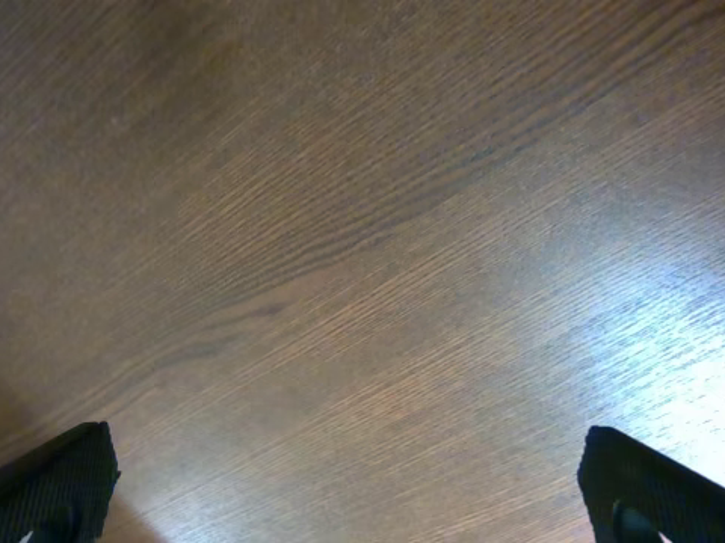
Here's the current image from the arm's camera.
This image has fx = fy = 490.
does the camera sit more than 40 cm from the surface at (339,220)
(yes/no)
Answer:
No.
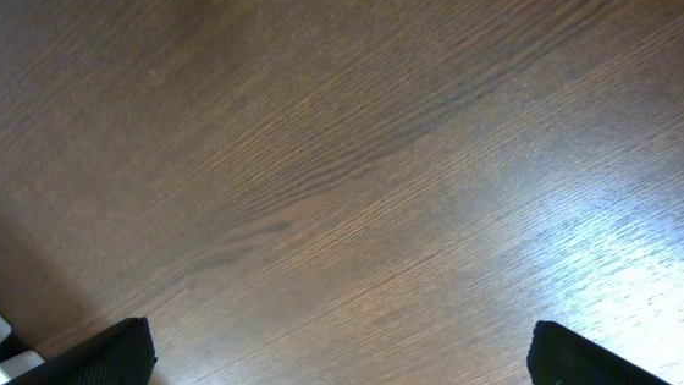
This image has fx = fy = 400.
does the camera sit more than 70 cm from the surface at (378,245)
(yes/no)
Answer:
No.
